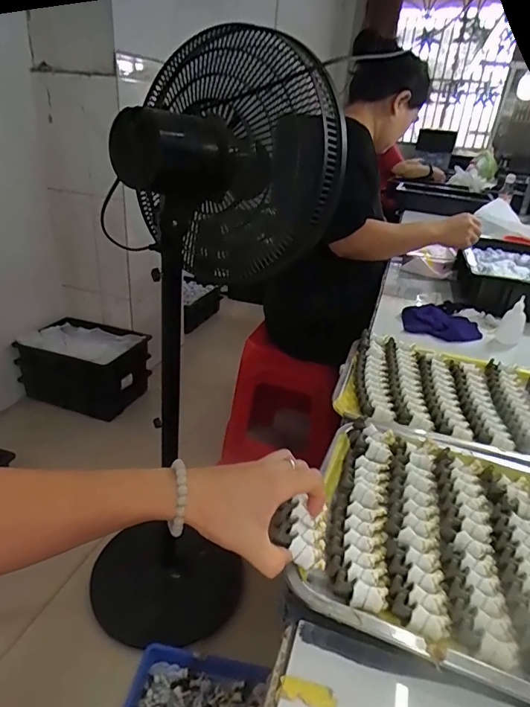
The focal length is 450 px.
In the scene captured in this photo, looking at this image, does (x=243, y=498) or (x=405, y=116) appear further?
(x=405, y=116)

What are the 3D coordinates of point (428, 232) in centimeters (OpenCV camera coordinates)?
(37.6, -27.9, 103.8)

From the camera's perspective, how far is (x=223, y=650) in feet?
3.435

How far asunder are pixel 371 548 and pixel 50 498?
266 millimetres

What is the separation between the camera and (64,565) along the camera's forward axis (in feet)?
3.709

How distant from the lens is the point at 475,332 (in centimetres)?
90.4

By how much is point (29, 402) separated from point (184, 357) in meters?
0.939

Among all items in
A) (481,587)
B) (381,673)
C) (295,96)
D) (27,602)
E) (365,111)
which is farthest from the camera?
(365,111)

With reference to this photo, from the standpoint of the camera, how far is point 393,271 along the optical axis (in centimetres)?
129.1

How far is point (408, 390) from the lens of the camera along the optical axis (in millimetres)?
638

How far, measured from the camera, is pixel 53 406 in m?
1.851

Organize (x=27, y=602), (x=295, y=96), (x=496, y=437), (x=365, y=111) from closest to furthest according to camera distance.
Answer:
(x=496, y=437), (x=295, y=96), (x=27, y=602), (x=365, y=111)

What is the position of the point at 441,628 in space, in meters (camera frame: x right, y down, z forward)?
(0.133, 0.207, 0.340)

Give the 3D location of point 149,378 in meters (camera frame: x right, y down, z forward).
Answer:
(-0.526, 0.114, 2.061)

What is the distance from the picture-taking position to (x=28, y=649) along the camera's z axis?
1038 millimetres

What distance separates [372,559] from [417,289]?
3.289 feet

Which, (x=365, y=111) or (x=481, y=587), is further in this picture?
(x=365, y=111)

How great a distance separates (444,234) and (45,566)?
4.100 feet

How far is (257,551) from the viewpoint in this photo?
1.112ft

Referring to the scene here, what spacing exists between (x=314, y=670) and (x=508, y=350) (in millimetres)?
730

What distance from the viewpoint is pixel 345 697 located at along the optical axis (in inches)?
12.23

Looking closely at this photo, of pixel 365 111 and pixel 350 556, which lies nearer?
pixel 350 556

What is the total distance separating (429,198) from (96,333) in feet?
6.376
